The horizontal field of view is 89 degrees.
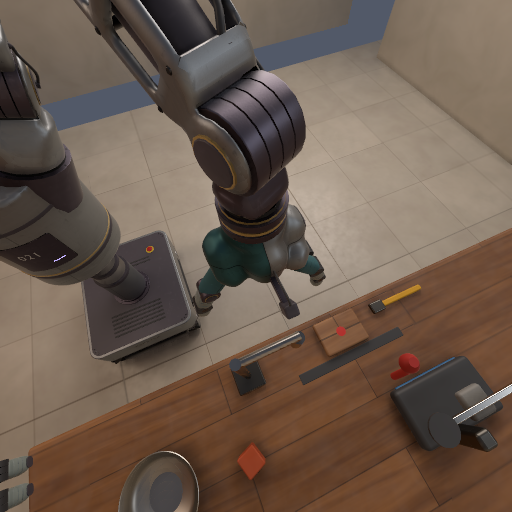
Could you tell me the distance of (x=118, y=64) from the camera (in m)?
2.738

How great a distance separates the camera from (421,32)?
2418 millimetres

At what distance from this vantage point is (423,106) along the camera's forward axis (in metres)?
2.537

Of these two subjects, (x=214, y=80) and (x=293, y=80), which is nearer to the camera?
(x=214, y=80)

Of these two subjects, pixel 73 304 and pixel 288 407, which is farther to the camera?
pixel 73 304

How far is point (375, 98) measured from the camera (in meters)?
2.621

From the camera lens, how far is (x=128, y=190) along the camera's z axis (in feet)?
7.120

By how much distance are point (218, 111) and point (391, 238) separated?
1.969 m

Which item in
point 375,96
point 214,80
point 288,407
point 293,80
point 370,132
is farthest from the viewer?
point 293,80

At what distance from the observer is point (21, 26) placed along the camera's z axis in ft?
7.395

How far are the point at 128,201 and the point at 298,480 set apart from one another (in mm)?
2117

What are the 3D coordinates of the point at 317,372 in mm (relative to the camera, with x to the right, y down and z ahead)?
(174, 331, 738)

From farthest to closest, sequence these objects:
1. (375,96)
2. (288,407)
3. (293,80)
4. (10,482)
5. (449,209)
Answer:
(293,80), (375,96), (449,209), (10,482), (288,407)

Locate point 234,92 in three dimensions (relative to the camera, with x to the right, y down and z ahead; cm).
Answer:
(-1.6, -11.9, 18.9)

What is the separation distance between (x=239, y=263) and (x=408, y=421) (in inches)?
25.66

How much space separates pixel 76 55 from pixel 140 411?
334.4 cm

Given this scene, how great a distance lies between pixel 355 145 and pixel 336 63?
1.335 metres

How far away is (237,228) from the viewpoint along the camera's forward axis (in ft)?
0.912

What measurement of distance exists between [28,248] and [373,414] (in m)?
1.055

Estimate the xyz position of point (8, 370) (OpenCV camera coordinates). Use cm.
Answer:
(-147.6, 68.3, 155.0)

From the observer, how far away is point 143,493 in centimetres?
62.0

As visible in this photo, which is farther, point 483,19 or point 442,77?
point 442,77

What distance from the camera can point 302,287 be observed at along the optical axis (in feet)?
5.662
